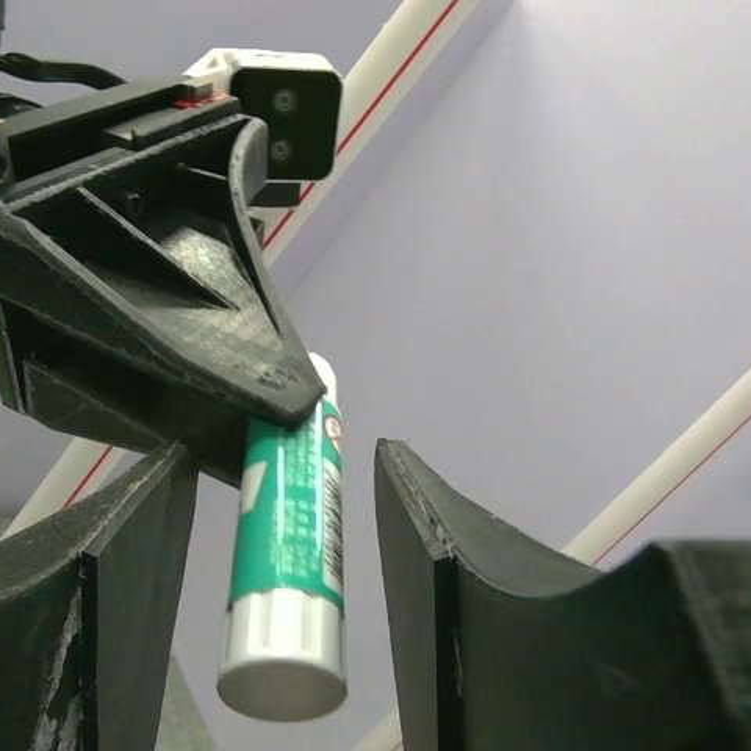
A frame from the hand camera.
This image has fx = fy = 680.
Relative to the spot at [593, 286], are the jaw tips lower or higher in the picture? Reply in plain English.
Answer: The jaw tips are lower in the picture.
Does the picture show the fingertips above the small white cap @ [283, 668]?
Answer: Yes.
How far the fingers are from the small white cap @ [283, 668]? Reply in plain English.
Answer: Around 0.060 metres, I'd say.
